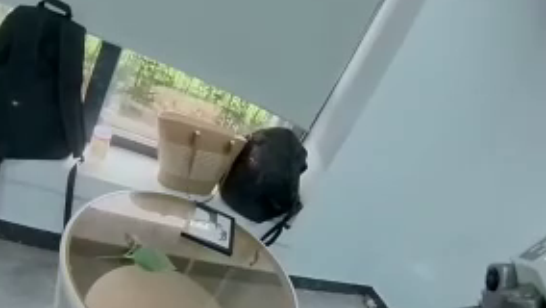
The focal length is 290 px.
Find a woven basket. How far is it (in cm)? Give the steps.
Position in the image: (197, 153)
Opposite edges: (158, 145), (226, 168)
Apparent size = sqrt((226 - 158)^2 + (168 - 145)^2) = 72 px
Physical size ≈ 28.8 cm
Distance from the camera = focal length * physical size / apparent size = 290 * 28.8 / 72 = 116.0 cm
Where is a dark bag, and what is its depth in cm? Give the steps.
Position in the image: (260, 187)
Opposite edges: (239, 153), (299, 198)
Apparent size = sqrt((299 - 239)^2 + (198 - 153)^2) = 75 px
Physical size ≈ 31.1 cm
Distance from the camera = focal length * physical size / apparent size = 290 * 31.1 / 75 = 120.3 cm
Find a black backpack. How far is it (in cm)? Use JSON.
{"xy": [29, 95], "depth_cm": 77.7}
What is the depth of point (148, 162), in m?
1.285
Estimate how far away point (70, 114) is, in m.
0.896
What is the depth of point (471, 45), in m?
1.200
